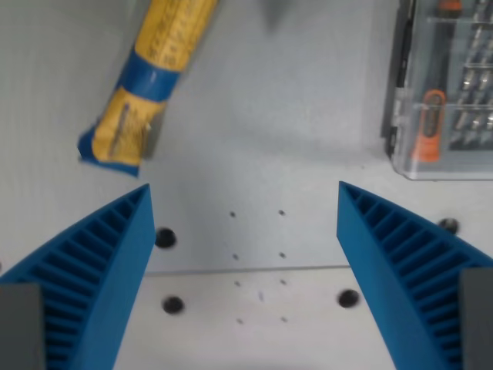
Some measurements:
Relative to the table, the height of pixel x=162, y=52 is 3.6 cm.
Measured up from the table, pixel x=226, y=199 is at 0.0 cm.
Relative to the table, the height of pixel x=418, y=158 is 2.0 cm.
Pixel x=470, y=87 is 1.7 cm above the table.
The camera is 30.8 cm above the table.
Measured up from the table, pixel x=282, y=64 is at 0.0 cm.
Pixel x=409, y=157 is 1.9 cm above the table.
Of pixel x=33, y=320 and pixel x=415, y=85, pixel x=33, y=320 is higher.
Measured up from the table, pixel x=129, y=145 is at 3.0 cm.
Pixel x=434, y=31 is 1.7 cm above the table.
